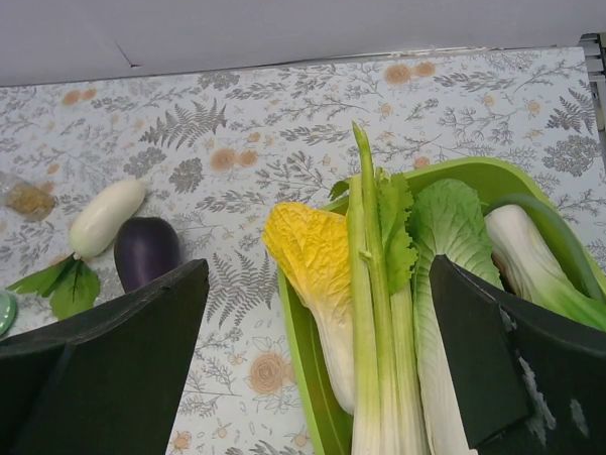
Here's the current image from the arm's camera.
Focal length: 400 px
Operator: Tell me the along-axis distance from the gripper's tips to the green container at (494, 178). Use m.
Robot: 0.217 m
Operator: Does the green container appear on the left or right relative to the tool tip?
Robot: right
